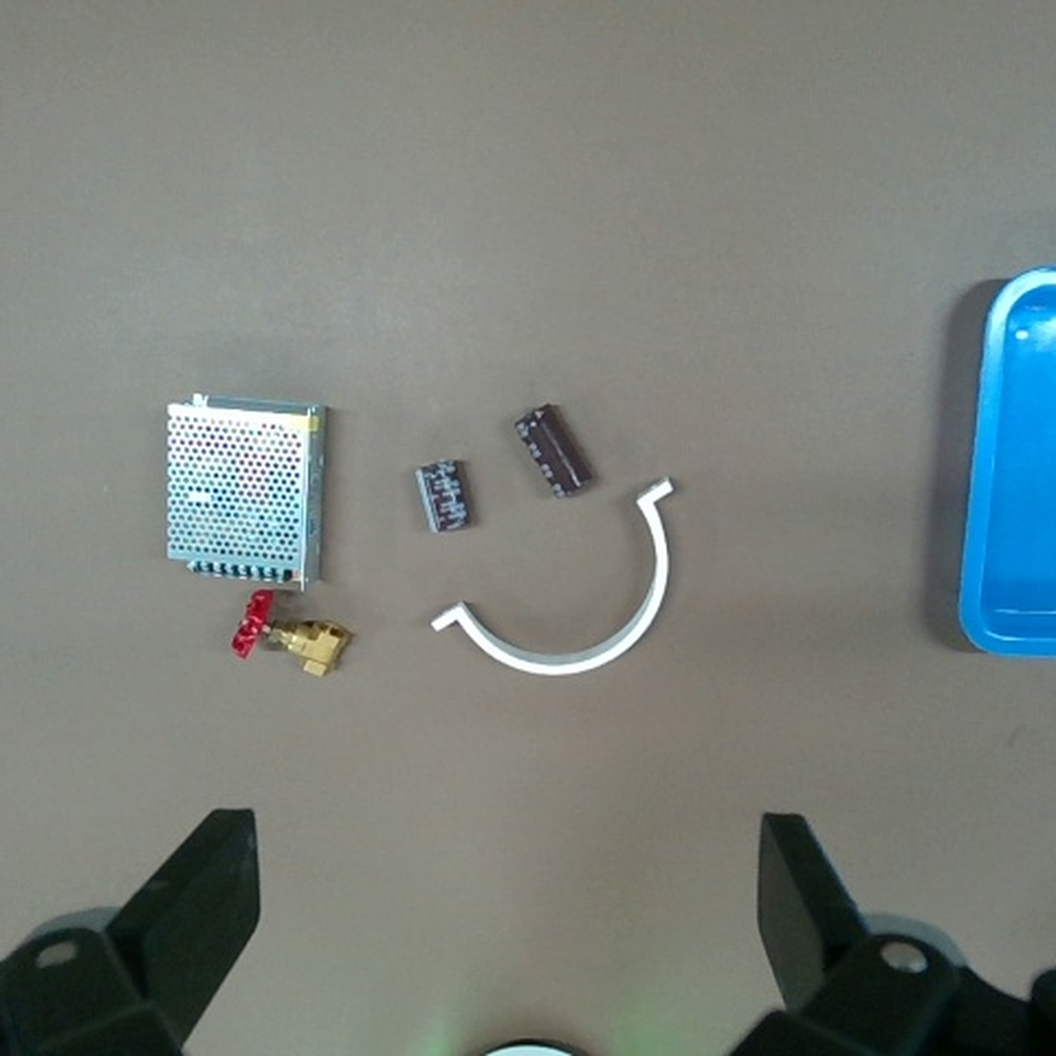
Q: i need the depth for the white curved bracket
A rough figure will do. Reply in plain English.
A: About 62 centimeters.
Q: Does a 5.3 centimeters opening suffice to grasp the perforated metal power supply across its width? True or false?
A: False.
